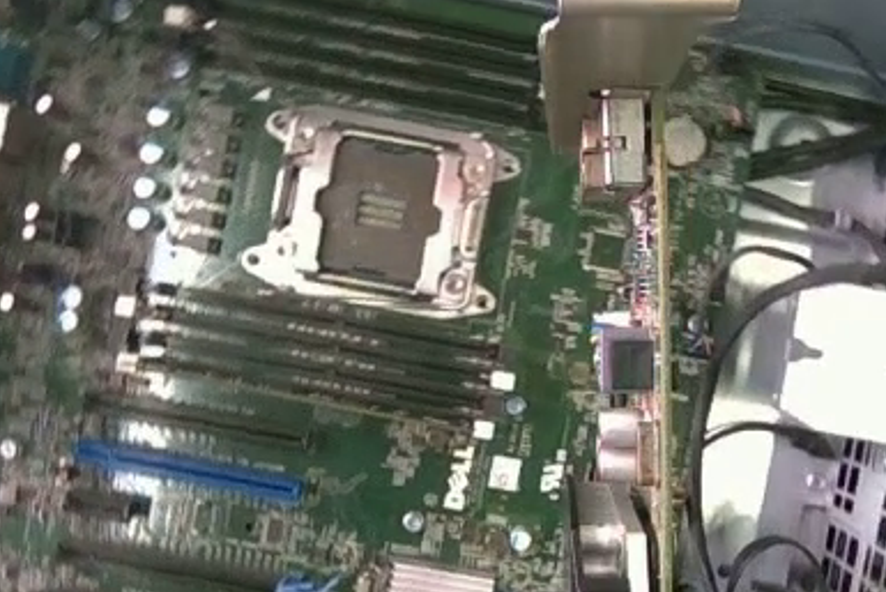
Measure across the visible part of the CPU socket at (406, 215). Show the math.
True size: about 8.4 cm
Edge pixels: (276, 193), (482, 229)
Size in pixels = sqrt((482 - 276)^2 + (229 - 193)^2) = 209 px
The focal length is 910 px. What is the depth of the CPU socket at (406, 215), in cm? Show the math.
Depth = focal length * true size / size in pixels = 910 * 8.4 / 209 = 36.6 cm
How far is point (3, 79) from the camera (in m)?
0.354
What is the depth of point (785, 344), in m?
0.298
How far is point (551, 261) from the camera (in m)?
0.369
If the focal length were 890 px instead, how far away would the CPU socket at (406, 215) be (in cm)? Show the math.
Depth = focal length * true size / size in pixels = 890 * 8.4 / 209 = 35.8 cm
